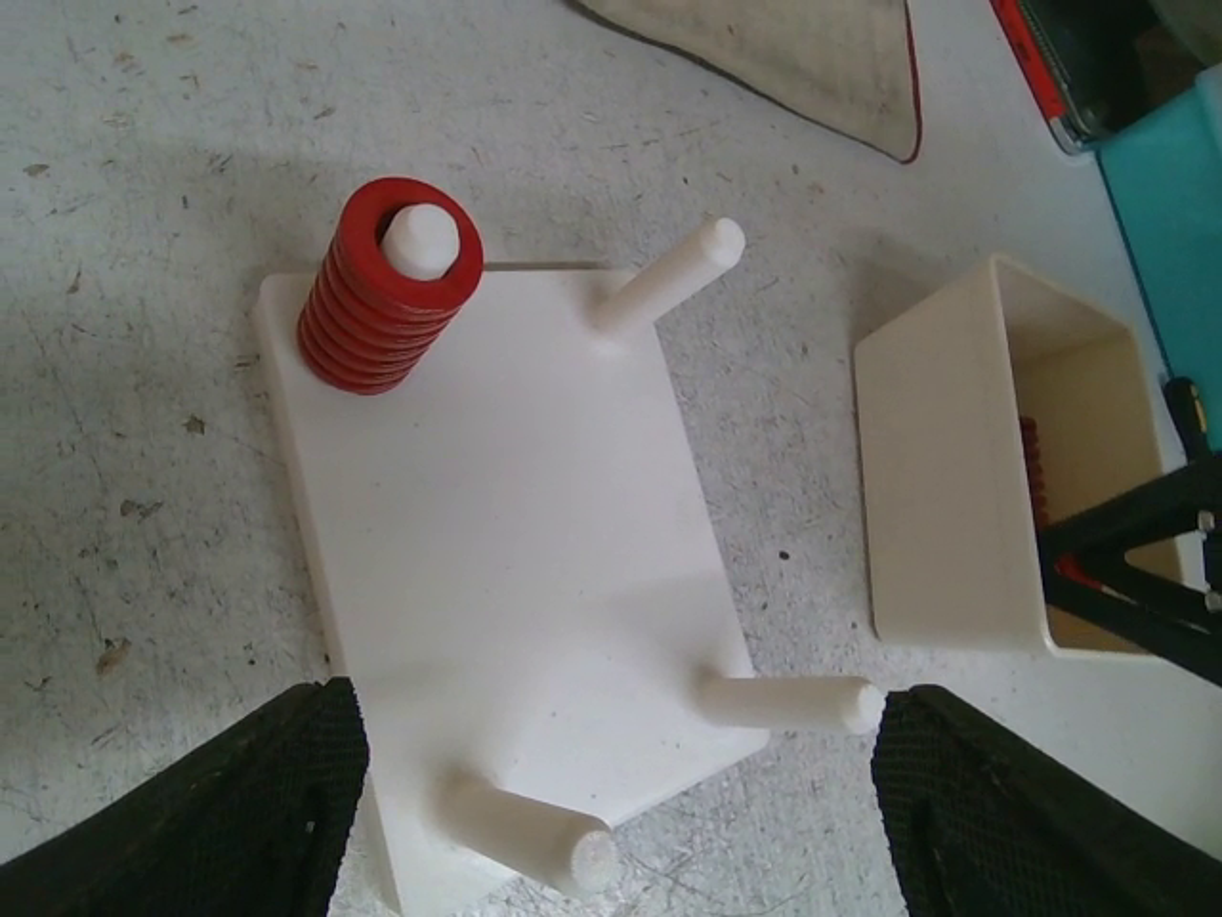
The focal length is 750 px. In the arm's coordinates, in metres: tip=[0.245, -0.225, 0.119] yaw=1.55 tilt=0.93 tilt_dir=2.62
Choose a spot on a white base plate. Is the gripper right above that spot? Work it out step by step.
White base plate: pixel (520, 574)
Spot straight below the gripper: (401, 727)
Offset right in the picture ≈ 0.028 m
Offset up in the picture ≈ 0.039 m
Picture right, in the arm's axes = (cos(yaw), sin(yaw)) = (cos(1.55), sin(1.55)) = (0.021, 1.000)
Picture up, in the arm's axes = (-sin(yaw), cos(yaw)) = (-1.000, 0.021)
Move = offset right · picture right + offset up · picture up = 0.028 · (0.021, 1.000) + 0.039 · (-1.000, 0.021) = (-0.038, 0.029) m
Target = tip + move = (0.245, -0.225) + (-0.038, 0.029) = (0.207, -0.196) m
Length of the move = √((-0.038)² + 0.029²) = 0.048 m
Lined up (within 0.02 m)? 0.048 ≥ 0.02, so no
